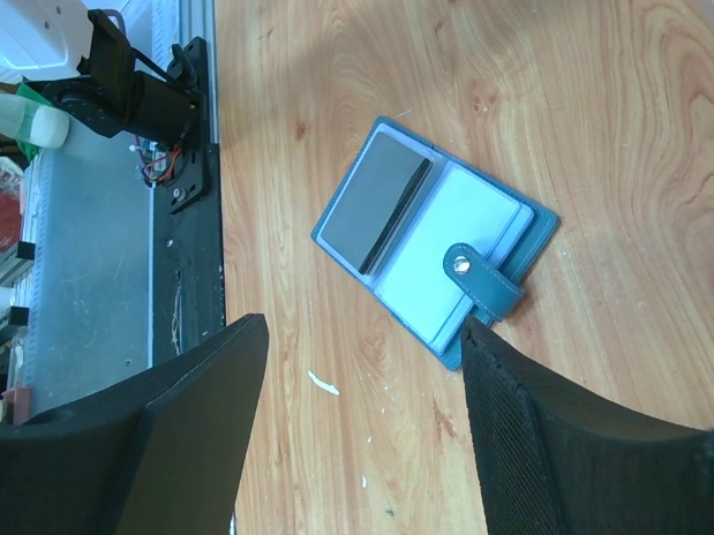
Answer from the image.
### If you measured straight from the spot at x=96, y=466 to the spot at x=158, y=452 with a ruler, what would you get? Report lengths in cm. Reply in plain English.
Between the spot at x=96, y=466 and the spot at x=158, y=452, the distance is 1.7cm.

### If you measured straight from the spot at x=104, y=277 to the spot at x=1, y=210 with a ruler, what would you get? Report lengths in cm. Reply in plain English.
Between the spot at x=104, y=277 and the spot at x=1, y=210, the distance is 331.2cm.

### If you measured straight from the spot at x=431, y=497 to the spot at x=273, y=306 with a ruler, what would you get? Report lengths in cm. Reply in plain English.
Between the spot at x=431, y=497 and the spot at x=273, y=306, the distance is 19.2cm.

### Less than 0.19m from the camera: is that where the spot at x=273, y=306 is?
no

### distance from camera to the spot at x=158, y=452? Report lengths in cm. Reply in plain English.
The spot at x=158, y=452 sits 7.9cm from the camera.

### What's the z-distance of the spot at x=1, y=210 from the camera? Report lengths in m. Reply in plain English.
The distance between the lens and the spot at x=1, y=210 is 3.262m.

